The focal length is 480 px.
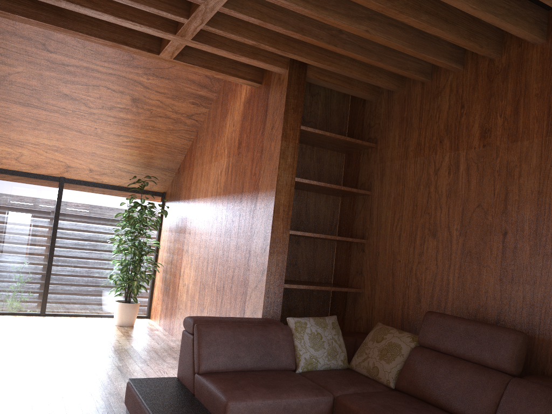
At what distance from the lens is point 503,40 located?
284 cm

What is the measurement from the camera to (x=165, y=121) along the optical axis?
491 cm

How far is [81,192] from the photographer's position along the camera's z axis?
5.52m

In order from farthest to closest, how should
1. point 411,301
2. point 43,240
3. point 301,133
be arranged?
point 43,240
point 301,133
point 411,301

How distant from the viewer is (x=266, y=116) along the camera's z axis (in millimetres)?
3626

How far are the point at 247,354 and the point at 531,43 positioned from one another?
7.79ft

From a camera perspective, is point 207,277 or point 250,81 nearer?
point 250,81

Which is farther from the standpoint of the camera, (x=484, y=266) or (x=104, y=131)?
(x=104, y=131)

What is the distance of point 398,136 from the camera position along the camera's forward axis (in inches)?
139

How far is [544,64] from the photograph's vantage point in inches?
102

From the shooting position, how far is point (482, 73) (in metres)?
2.94

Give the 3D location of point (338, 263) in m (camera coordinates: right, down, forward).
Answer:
(0.46, 0.45, 4.00)

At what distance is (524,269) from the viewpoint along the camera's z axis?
8.28 ft

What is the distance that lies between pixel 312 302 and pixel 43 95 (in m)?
3.08

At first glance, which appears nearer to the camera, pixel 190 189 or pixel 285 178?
pixel 285 178

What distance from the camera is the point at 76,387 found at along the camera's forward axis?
308cm

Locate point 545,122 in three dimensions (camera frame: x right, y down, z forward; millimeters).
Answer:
(1387, -461, 2530)

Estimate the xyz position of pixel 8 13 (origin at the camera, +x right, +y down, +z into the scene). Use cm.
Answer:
(-171, -122, 296)

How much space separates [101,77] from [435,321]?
3.50 metres

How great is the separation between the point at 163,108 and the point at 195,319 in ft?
8.67

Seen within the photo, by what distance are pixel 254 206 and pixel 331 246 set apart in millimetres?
837

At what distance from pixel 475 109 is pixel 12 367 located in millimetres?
3550

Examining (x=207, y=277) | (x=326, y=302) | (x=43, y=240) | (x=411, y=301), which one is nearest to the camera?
(x=411, y=301)
